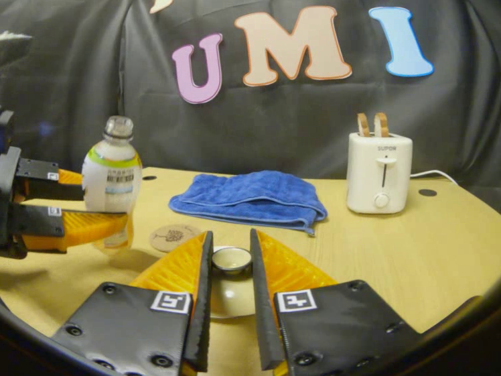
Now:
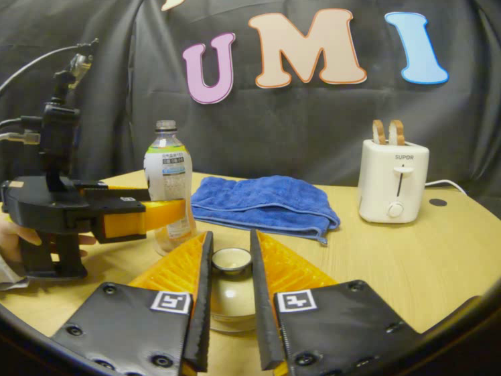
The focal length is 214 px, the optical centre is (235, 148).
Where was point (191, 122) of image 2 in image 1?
[182, 121]
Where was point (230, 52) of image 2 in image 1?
[218, 52]
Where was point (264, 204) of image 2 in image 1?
[253, 197]
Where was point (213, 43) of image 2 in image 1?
[201, 44]
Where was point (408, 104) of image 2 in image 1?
[394, 97]
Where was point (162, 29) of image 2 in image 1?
[151, 32]
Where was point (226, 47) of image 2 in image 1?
[214, 48]
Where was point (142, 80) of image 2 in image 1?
[133, 83]
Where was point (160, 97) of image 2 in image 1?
[151, 98]
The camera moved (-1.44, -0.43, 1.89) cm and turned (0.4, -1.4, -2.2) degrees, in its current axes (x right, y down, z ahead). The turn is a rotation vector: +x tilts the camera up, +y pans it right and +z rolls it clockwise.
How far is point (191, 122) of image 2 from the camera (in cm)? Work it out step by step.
In image 1: (182, 121)
Lens distortion: small
Corrected for the turn = (182, 121) rotated by (-0.4, 1.4, 2.2) degrees = (189, 121)
Parallax in x = 189 − 191 = -2 px, too small to triangulate
Depth ≈ 94.5 cm
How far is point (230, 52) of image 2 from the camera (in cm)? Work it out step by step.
In image 1: (218, 52)
Lens distortion: too large to triangulate
Depth ≈ 80.3 cm
